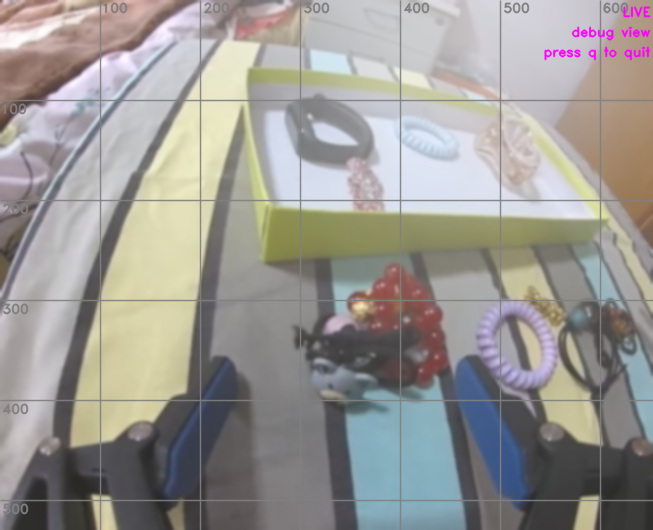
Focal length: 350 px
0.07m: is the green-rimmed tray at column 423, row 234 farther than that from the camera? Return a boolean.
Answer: true
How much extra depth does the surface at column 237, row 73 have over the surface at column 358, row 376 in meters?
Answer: Just about 0.162m.
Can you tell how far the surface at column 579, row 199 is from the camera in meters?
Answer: Around 0.247m.
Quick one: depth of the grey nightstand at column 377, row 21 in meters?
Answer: The depth is 0.773m.
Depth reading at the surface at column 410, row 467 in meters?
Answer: 0.113m.
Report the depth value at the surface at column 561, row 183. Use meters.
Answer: Around 0.265m.
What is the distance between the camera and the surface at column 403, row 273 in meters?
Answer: 0.149m.
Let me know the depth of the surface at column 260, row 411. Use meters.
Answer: Looks like 0.116m.
